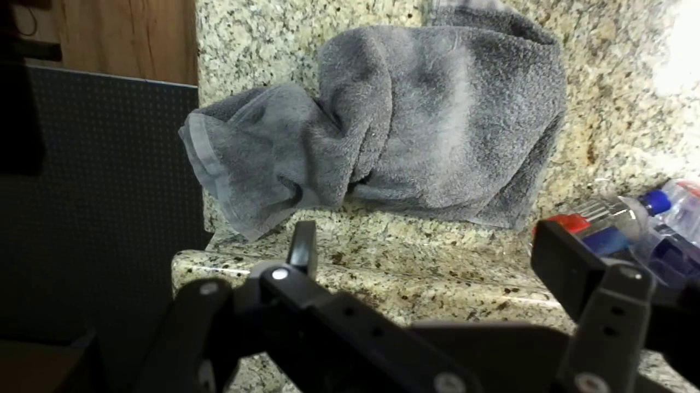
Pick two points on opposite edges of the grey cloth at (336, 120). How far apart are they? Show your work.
Physical span ~ 47.3 cm
Opposite edges: (181, 127), (565, 111)
Apparent span = sqrt((565 - 181)**2 + (127 - 111)**2) = 384 px
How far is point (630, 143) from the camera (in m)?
0.519
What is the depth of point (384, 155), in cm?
37.8
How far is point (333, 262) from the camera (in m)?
0.523
